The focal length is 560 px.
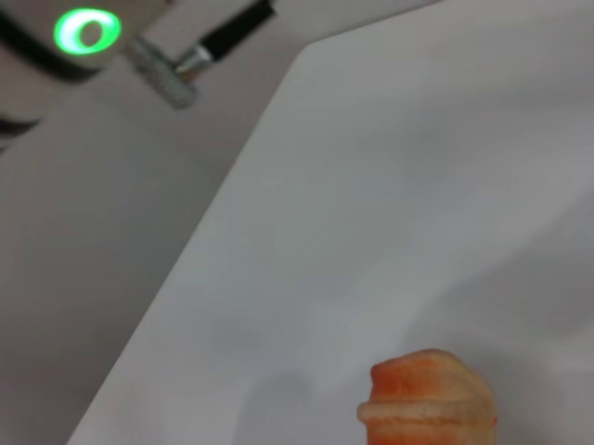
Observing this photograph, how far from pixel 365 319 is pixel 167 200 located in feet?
3.205

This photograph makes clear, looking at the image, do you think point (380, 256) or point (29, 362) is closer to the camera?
point (380, 256)

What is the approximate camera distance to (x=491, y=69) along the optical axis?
40.7cm

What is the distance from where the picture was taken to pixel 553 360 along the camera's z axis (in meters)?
0.260

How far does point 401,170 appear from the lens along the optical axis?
1.391ft

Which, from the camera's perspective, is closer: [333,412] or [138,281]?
[333,412]

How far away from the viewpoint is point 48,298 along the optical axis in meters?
1.129

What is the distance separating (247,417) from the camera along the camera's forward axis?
40.3cm

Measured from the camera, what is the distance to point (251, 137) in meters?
0.689

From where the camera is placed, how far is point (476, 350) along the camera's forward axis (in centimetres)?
29.2

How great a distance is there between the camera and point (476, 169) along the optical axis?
0.363m

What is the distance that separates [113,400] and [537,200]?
1.525 ft

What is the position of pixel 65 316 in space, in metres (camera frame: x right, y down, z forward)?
(-0.482, 0.189, 1.150)

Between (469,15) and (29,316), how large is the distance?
0.998 metres

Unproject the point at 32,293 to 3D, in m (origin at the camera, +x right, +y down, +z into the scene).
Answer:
(-0.530, 0.137, 1.113)

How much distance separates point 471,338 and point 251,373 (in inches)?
7.47

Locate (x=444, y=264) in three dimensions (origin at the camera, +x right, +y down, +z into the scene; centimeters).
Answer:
(8.5, 2.5, 34.0)

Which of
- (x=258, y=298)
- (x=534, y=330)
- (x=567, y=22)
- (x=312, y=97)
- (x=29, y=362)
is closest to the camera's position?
(x=534, y=330)

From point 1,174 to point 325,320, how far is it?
89.6 centimetres

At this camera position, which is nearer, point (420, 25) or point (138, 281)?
point (420, 25)

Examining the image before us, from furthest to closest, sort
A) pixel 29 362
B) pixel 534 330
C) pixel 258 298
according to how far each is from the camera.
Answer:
pixel 29 362, pixel 258 298, pixel 534 330

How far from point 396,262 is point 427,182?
6.4cm

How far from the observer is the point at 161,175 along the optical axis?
1.264m
